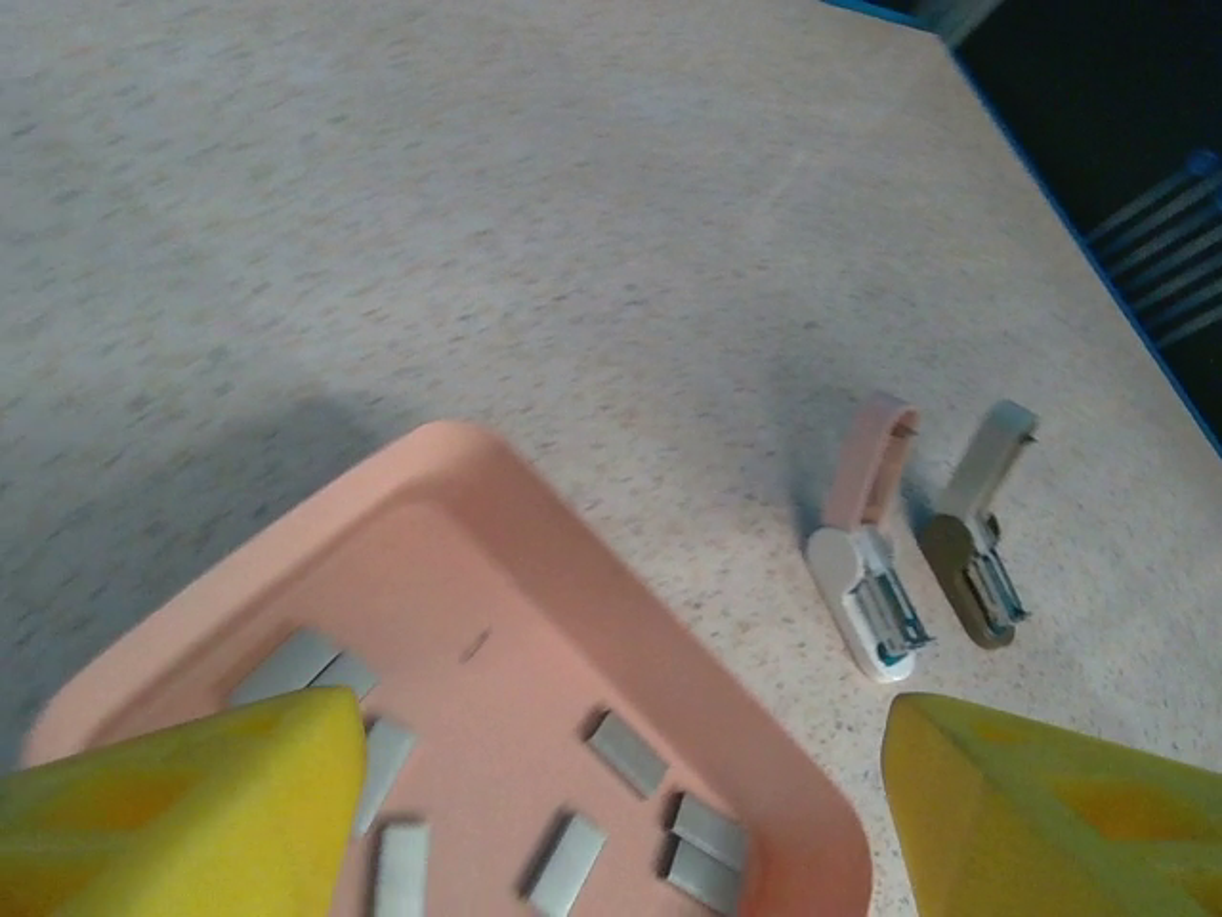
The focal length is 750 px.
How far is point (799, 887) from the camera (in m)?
0.217
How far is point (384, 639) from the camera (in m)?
0.212
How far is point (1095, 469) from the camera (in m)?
0.466
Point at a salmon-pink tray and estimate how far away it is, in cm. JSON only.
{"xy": [440, 562], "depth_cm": 23.0}
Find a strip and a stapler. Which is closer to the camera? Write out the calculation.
Strip: at (625, 753), depth ≈ 22.8 cm
Stapler: at (961, 539), depth ≈ 33.2 cm
Compare the depths: 22.8 < 33.2
Closer to the camera: strip
